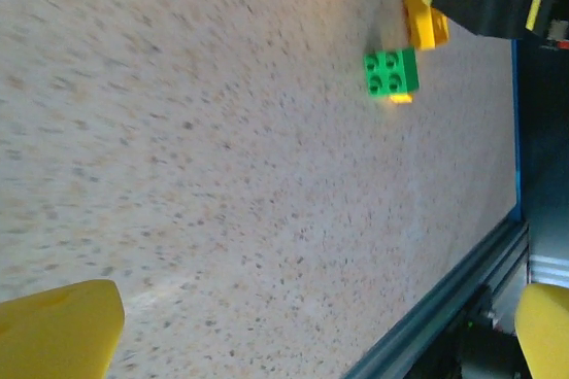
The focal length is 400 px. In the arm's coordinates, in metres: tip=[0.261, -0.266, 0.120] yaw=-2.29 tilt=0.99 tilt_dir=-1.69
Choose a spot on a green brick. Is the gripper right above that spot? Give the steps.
Green brick: pixel (391, 69)
Going straight down, the gripper lands at: (112, 243)
Error right in the image ≈ 0.177 m
Error up in the image ≈ 0.100 m
Image right, in the arm's axes = (cos(yaw), sin(yaw)) = (cos(-2.29), sin(-2.29)) = (-0.659, -0.752)
Image up, in the arm's axes = (-sin(yaw), cos(yaw)) = (0.752, -0.659)
Move = error right × image right + error up × image up = 0.177 × (-0.659, -0.752) + 0.100 × (0.752, -0.659) = (-0.041, -0.199) m
New position = tip + move = (0.261, -0.266) + (-0.041, -0.199) = (0.220, -0.465) m
Distance to move = √((-0.041)² + (-0.199)²) = 0.203 m
Lined up (within 0.02 m)? 0.203 ≥ 0.02, so no
